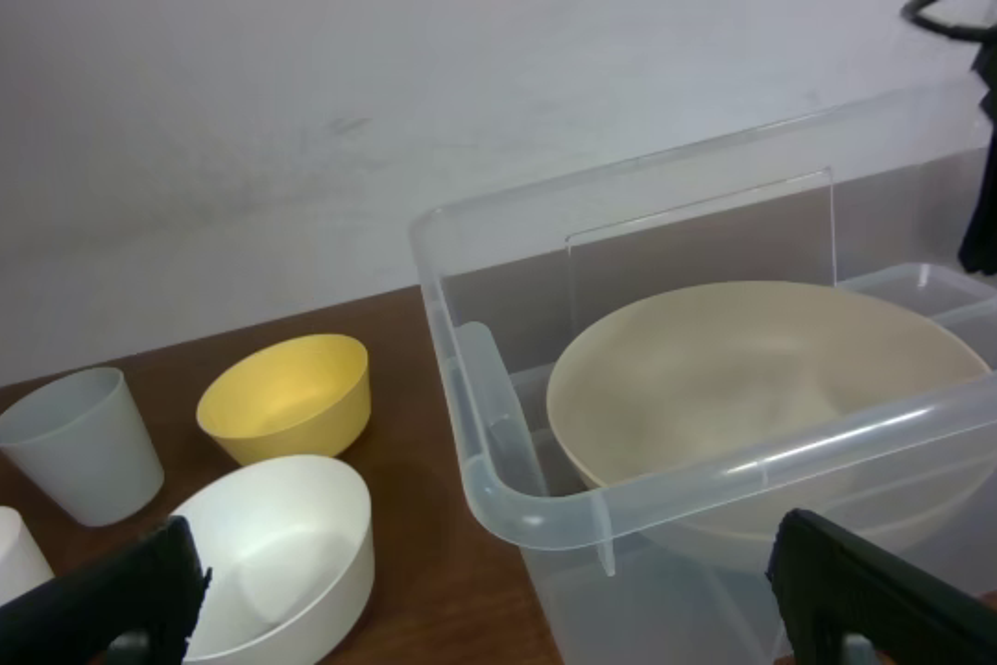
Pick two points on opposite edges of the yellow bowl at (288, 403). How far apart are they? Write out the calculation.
Physical size ≈ 11.3 cm
Opposite edges: (198, 408), (367, 390)
Apparent size = √((367 − 198)² + (408 − 390)²) = 170 px
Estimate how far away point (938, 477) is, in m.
0.19
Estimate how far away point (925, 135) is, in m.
0.40
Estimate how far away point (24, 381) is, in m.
0.64
